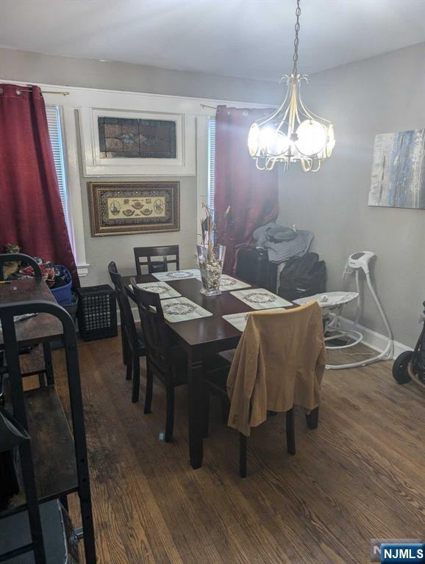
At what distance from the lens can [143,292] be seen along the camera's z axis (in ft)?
7.08

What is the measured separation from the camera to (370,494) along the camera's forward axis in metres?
1.98

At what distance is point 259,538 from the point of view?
1735 mm

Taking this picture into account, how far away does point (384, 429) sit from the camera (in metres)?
2.47

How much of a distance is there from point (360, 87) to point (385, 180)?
0.90 meters

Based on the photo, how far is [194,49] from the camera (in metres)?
3.16

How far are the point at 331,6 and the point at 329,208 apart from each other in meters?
1.96

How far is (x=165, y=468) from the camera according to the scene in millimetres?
2145

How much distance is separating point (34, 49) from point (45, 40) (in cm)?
29

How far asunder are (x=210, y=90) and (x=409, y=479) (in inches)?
147

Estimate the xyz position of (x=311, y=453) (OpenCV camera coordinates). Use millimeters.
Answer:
(573, 994, 2264)

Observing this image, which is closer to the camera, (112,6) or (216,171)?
(112,6)

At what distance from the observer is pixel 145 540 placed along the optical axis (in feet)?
5.66

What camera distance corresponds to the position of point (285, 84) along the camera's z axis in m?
4.41

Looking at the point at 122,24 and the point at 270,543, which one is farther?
the point at 122,24

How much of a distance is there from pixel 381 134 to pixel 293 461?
2.71 metres

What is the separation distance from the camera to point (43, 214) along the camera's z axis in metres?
3.48

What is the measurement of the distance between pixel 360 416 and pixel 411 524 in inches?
33.3

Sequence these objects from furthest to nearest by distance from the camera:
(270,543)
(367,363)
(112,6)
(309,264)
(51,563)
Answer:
(309,264) → (367,363) → (112,6) → (270,543) → (51,563)

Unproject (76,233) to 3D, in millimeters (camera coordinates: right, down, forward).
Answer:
(-1295, -467, 3730)

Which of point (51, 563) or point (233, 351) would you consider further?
point (233, 351)

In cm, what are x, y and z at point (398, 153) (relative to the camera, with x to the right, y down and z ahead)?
(151, -105, 319)

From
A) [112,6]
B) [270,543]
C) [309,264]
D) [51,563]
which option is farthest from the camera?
[309,264]
